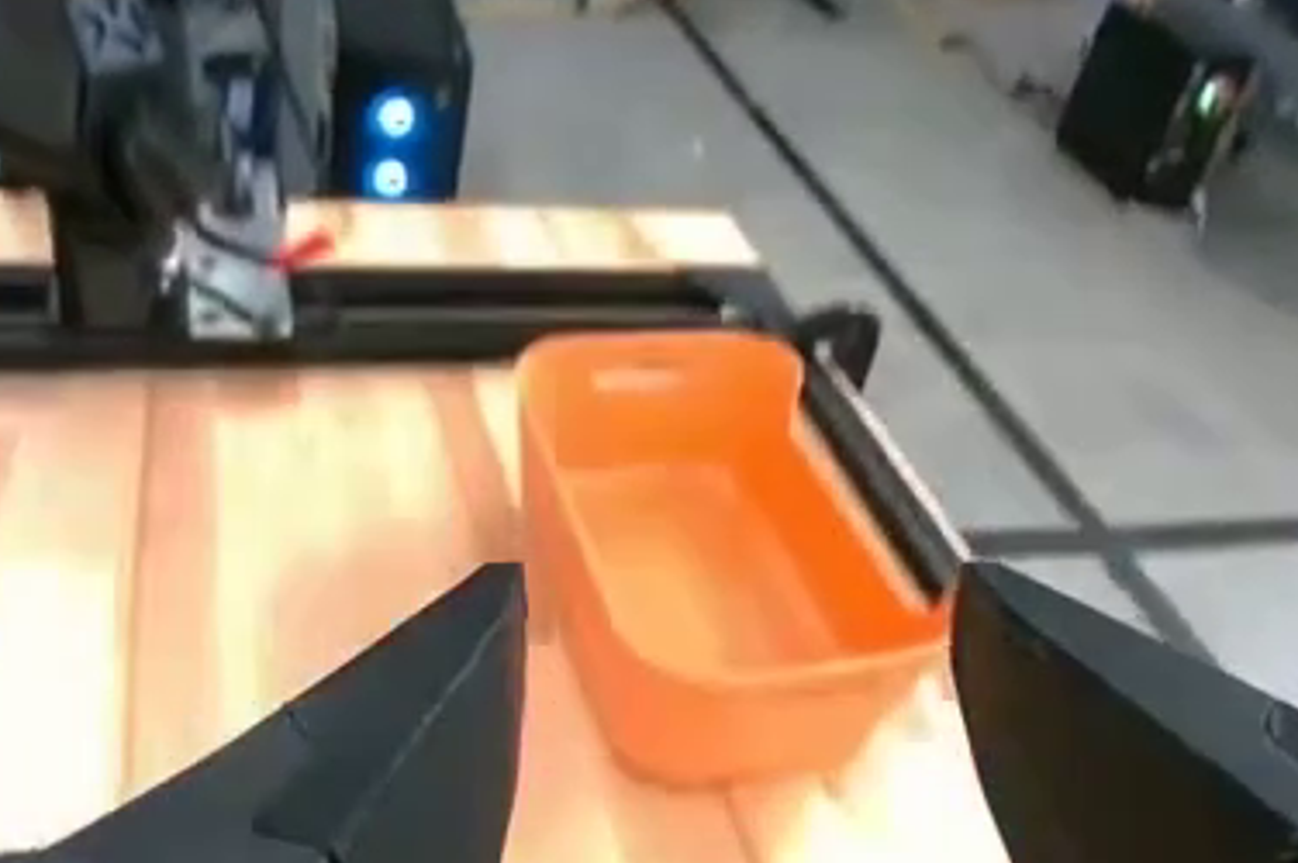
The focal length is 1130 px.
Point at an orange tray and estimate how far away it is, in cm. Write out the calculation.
Pixel: (723, 598)
Edges: (577, 336), (830, 765)
Span in pixels = sqrt((830 - 577)^2 + (765 - 336)^2) = 498 px
True span ≈ 22.0 cm
Distance = focal length * true span / span in pixels = 1130 * 22.0 / 498 = 49.9 cm
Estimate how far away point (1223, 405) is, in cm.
250.7
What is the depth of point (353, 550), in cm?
49.8
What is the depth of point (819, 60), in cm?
393.5
